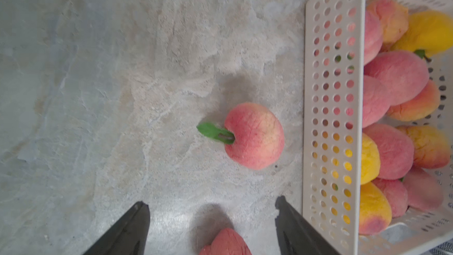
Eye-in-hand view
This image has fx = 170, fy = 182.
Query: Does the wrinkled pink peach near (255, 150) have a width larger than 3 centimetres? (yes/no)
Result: yes
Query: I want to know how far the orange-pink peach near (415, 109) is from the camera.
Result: 10.1 inches
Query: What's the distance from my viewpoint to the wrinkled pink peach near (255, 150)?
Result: 6.5 inches
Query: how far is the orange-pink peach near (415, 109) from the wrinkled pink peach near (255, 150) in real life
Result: 10.8 inches
